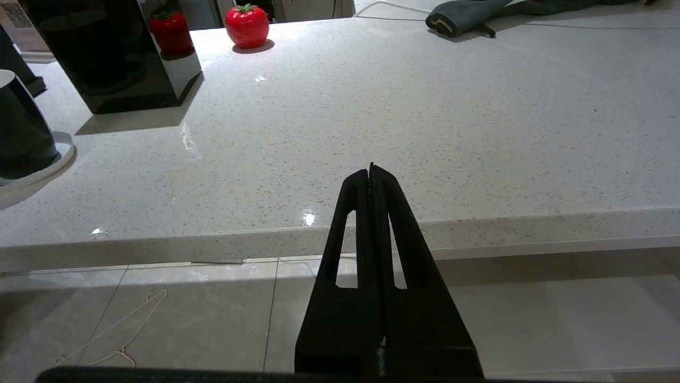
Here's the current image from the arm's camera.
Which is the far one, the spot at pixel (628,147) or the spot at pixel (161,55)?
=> The spot at pixel (161,55).
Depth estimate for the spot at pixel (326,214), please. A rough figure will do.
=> 310 mm.
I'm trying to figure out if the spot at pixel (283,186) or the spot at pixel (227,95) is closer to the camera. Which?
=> The spot at pixel (283,186).
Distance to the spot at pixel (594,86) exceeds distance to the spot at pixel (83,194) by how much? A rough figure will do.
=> 106 mm.
